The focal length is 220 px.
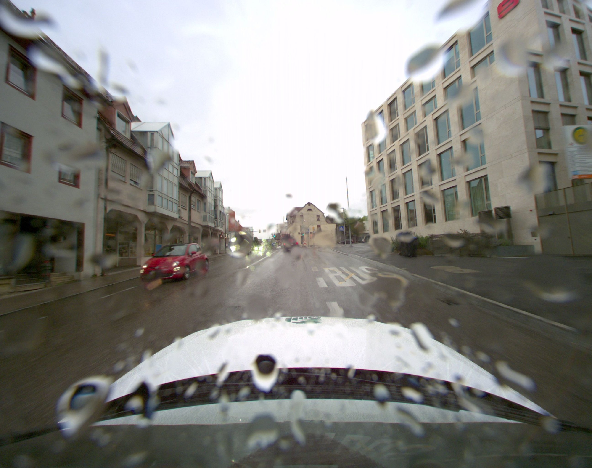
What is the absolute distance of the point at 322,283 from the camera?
277 inches

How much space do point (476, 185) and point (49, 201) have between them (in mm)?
27157

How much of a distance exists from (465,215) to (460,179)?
324 cm

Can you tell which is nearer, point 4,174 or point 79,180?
point 4,174

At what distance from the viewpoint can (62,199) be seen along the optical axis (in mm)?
9068

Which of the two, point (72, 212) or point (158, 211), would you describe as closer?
point (72, 212)

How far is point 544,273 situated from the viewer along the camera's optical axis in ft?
20.4

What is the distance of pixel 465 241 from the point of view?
12.9 meters

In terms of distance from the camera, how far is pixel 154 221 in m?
16.2

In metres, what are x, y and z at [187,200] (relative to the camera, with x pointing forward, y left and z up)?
(20.69, 10.56, 2.98)

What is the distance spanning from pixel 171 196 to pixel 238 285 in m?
13.1

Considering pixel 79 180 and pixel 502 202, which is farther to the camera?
pixel 502 202

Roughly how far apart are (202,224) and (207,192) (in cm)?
367

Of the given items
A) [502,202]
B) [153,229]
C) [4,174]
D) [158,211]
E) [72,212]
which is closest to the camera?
[4,174]

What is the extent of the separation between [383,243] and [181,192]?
26.6m

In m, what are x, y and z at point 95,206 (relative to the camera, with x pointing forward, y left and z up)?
(10.74, 9.93, 1.27)

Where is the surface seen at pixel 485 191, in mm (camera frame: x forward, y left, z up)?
(18274, -15329, 3328)

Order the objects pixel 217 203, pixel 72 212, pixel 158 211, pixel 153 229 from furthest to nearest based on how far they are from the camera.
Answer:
pixel 217 203, pixel 153 229, pixel 158 211, pixel 72 212

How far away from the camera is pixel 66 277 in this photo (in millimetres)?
9344

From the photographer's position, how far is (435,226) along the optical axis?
23.0m

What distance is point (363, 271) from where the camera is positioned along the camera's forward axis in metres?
9.11

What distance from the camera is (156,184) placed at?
14616 mm

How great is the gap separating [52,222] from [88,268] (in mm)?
2563
